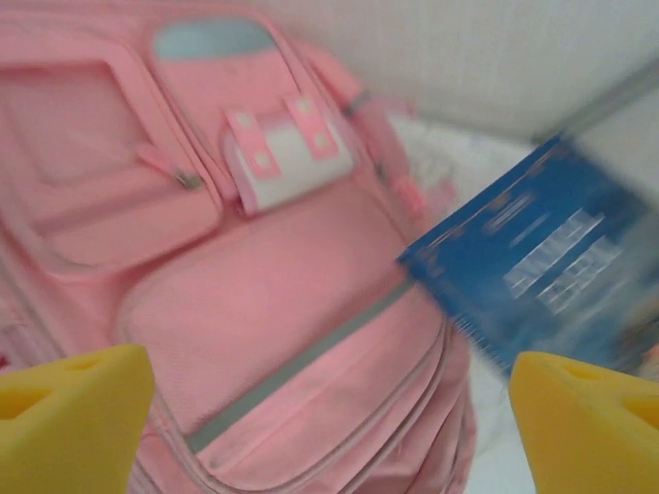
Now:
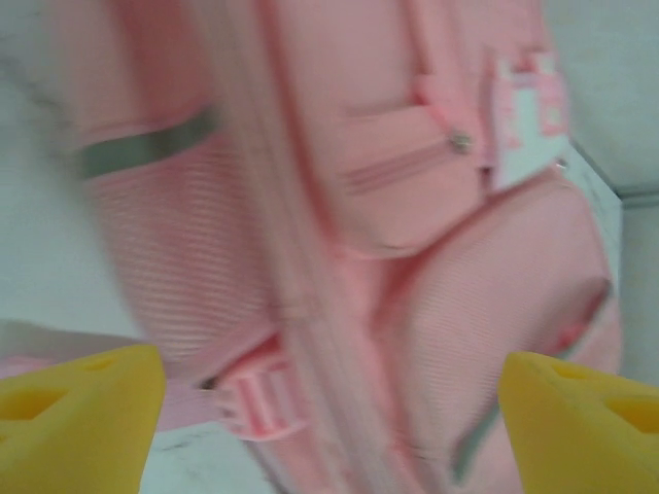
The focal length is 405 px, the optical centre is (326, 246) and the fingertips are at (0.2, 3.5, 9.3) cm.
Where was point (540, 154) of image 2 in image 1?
[312, 175]
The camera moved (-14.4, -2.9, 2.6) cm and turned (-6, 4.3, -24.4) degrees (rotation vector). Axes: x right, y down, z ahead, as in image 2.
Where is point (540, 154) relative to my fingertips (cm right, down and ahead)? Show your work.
In image 1: (312, 175)
Lens distortion: small
With the camera's turn undone = (312, 175) rotated by (6, -4.3, 24.4) degrees = (322, 125)
Parallax in x = 322 − 540 = -218 px
Pixels from centre = 322 − 326 = -4 px
Depth = (focal length × move right − pixels from centre × move ahead) / parallax = (405 × (-14.4) − (-4) × 2.6) / (-218) = (-5832 − (-10.4)) / (-218) = -5821.6 / (-218) = 26.7 cm
Right of the camera = (x − centre x) × depth / focal length = (540 − 326) × 26.7 / 405 = 14.1 cm
Down from the camera = (y − centre y) × depth / focal length = (154 − 246) × 26.7 / 405 = -6.1 cm
From the fingertips = (right, down, depth) − fingertips = (14.1, -6.1, 26.7) − (0.2, 3.5, 9.3) = (13.9, -9.6, 17.4) cm
Between the fingers? no
